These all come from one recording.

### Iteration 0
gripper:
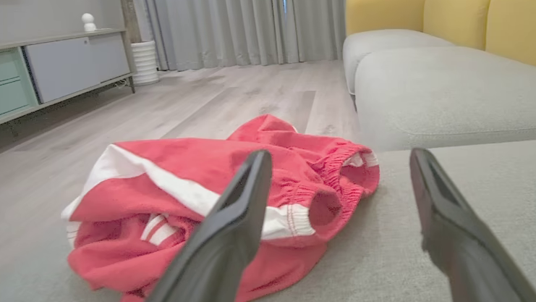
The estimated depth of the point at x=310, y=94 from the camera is 7.7 ft.

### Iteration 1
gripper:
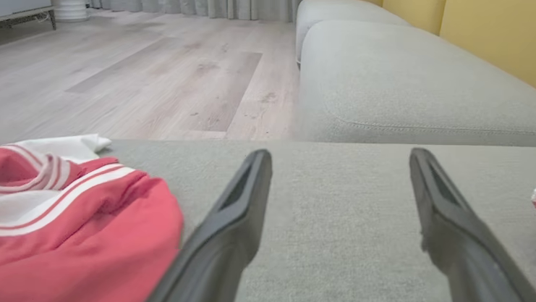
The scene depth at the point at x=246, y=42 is 8.5 ft.
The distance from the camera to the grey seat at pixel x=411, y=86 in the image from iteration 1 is 2.2 ft.
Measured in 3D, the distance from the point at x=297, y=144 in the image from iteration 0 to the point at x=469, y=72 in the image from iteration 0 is 2.5 ft.

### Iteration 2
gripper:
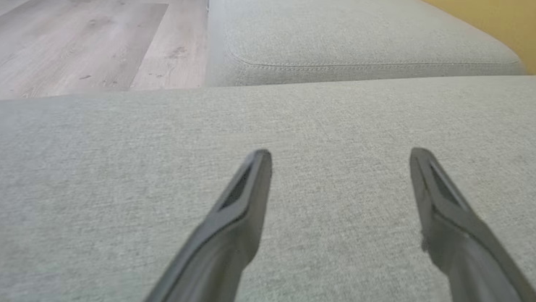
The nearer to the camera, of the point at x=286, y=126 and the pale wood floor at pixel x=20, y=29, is the point at x=286, y=126.
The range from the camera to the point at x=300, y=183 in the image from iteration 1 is 1.1 ft.

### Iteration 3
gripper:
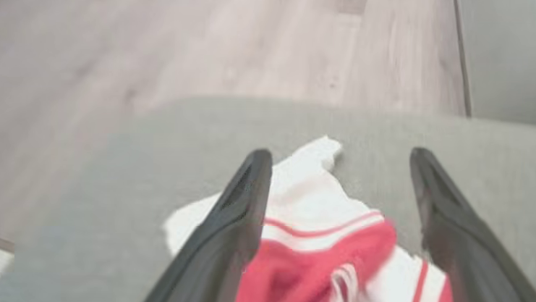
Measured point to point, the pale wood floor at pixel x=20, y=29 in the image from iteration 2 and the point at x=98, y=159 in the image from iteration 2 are 5.9 ft apart.
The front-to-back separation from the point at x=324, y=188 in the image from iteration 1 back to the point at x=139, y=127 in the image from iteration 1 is 3.3 ft.
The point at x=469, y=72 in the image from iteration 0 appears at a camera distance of 2.9 ft.
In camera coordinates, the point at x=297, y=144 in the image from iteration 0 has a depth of 1.3 ft.
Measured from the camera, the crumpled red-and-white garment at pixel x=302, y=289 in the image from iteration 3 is 0.6 ft away.
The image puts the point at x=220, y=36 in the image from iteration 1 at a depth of 9.0 ft.
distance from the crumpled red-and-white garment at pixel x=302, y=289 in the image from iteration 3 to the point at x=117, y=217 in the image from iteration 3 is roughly 0.5 ft
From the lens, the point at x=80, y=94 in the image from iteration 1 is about 5.2 ft away.
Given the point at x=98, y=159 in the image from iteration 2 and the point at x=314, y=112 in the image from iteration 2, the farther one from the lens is the point at x=314, y=112 in the image from iteration 2.
